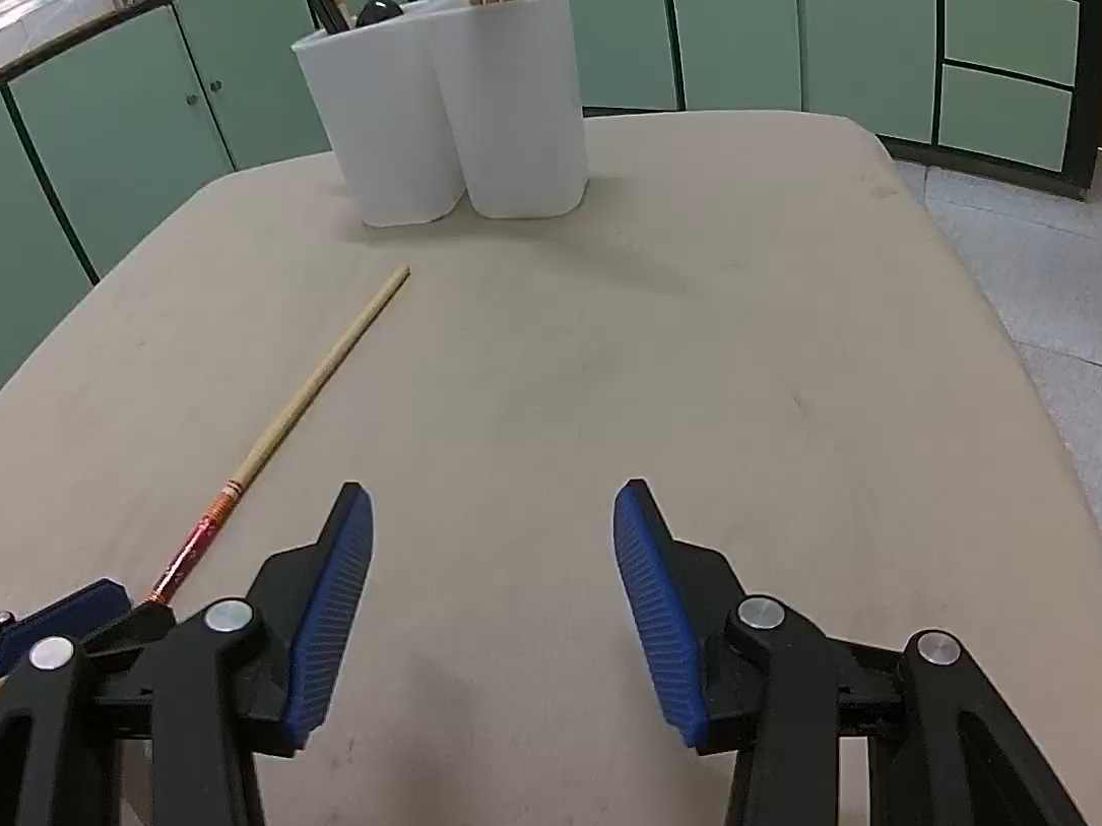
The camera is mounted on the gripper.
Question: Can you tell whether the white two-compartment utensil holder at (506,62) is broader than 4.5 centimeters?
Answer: yes

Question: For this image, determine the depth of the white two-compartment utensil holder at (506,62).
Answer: roughly 10.9 inches

